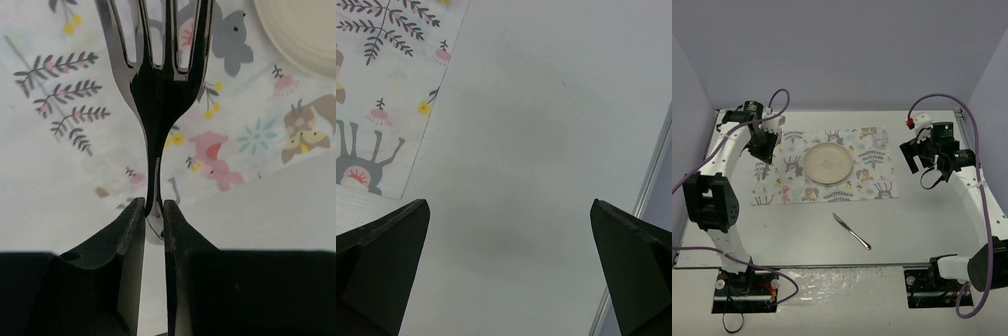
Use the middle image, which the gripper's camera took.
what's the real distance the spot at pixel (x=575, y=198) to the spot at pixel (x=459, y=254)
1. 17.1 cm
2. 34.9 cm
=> 1
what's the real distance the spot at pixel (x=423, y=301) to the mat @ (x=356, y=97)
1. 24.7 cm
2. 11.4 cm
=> 1
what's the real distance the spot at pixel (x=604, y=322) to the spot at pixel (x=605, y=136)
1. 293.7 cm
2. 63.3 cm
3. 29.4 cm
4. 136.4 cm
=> 3
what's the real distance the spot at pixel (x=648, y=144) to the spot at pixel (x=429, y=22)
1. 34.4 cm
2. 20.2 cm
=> 1
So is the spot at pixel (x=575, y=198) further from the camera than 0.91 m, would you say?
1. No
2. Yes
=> 1
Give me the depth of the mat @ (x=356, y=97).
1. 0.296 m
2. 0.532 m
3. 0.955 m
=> 1
